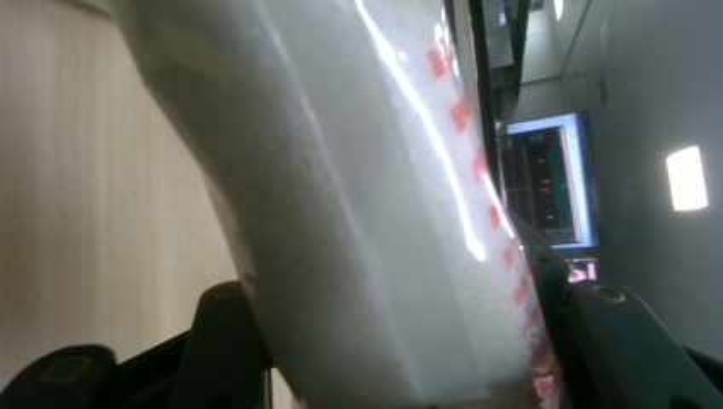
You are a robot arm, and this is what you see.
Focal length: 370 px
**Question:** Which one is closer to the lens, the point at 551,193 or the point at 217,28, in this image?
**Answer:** The point at 217,28, by the look of it.

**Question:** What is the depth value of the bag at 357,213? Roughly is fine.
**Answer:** Maybe 5 cm.

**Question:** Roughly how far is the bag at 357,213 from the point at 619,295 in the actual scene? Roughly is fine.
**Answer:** roughly 5 cm

